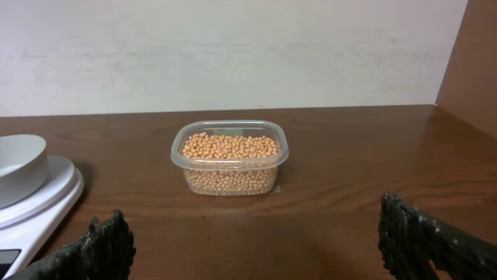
If the robot kept only the right half of the image, would the bowl at <23, 147> still be visible?
=> no
From the viewpoint of someone looking out from the camera, is the bowl at <23, 147> on their right or left?
=> left
Suppose someone pokes the scale at <32, 218> so it slides left in the picture; does it go away from the centre or toward the centre of the frame?
=> away from the centre
